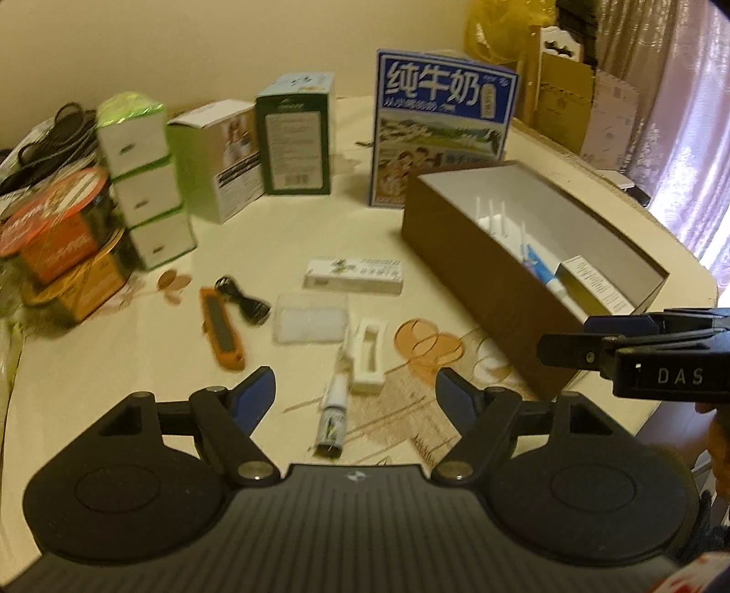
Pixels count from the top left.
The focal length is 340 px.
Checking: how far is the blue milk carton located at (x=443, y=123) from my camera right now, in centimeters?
48.8
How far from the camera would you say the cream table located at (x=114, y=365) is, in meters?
0.346
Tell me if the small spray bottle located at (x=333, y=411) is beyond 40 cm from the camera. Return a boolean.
false
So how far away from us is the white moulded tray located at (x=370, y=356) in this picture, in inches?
14.1
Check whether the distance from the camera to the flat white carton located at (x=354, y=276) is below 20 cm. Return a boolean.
false
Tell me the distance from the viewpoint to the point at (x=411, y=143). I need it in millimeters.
516
